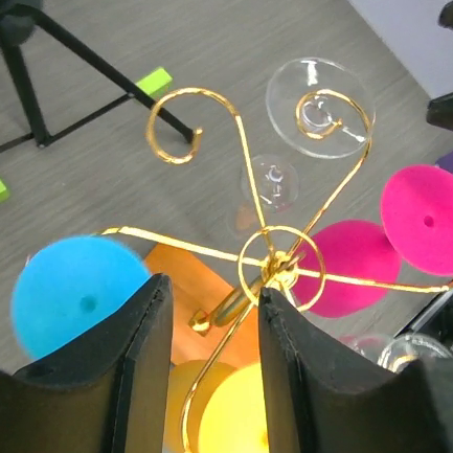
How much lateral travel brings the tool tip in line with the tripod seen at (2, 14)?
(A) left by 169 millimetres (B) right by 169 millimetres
(A) left by 169 millimetres
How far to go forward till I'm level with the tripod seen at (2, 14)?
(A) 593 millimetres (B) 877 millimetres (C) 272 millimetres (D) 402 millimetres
(C) 272 millimetres
